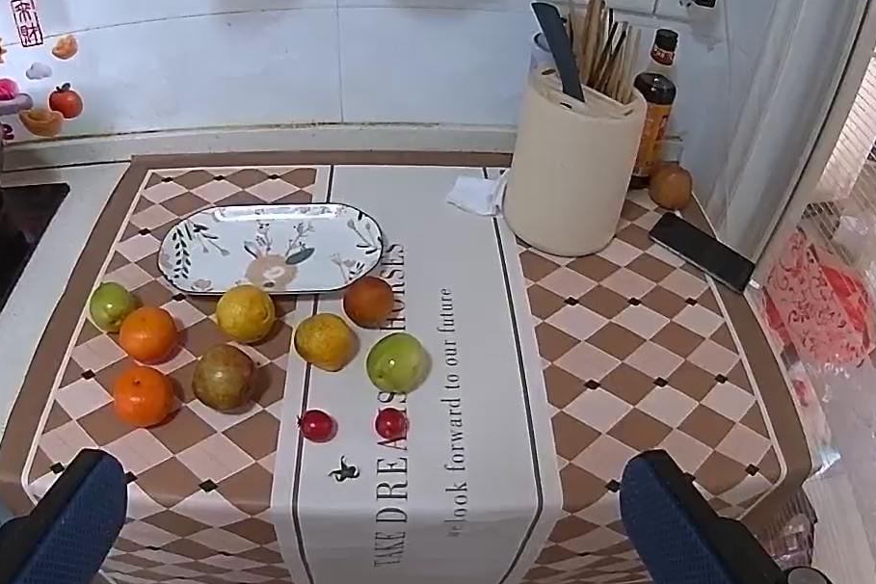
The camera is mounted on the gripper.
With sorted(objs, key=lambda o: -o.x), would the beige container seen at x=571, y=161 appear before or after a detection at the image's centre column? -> before
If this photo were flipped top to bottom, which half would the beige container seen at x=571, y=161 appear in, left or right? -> right
